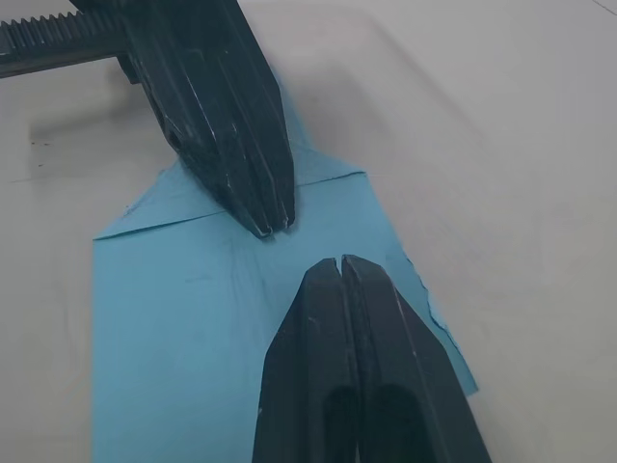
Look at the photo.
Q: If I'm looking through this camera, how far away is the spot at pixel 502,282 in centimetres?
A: Its depth is about 11.4 centimeters.
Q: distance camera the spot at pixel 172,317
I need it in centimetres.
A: I'd estimate 9.6 centimeters.
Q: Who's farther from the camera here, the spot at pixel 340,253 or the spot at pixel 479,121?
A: The spot at pixel 479,121 is more distant.
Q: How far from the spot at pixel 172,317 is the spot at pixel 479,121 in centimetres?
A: I get 14.0 centimeters.
